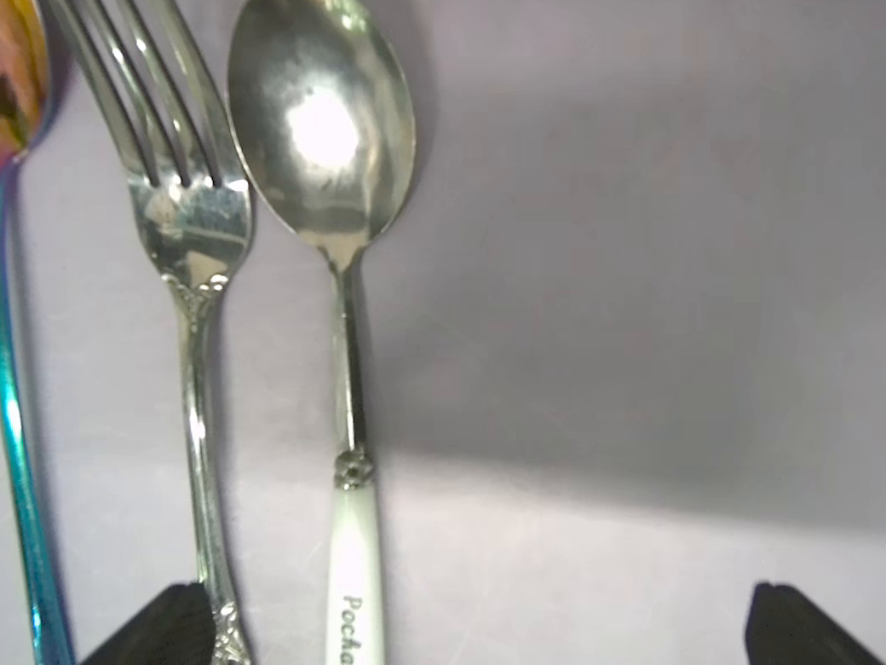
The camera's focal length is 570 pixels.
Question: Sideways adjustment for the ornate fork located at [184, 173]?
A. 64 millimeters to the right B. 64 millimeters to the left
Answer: B. 64 millimeters to the left

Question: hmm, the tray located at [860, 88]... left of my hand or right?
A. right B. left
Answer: A. right

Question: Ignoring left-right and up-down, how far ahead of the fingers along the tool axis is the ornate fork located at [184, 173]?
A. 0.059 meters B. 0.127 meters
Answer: A. 0.059 meters

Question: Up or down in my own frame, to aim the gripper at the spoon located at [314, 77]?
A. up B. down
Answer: A. up

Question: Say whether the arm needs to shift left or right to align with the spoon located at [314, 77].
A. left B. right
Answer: A. left

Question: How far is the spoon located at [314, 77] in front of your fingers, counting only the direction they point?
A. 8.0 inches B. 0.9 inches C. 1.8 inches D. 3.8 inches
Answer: C. 1.8 inches

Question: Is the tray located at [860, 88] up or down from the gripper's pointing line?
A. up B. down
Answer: A. up

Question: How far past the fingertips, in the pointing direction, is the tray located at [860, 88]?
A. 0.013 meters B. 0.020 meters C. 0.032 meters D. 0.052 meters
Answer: D. 0.052 meters

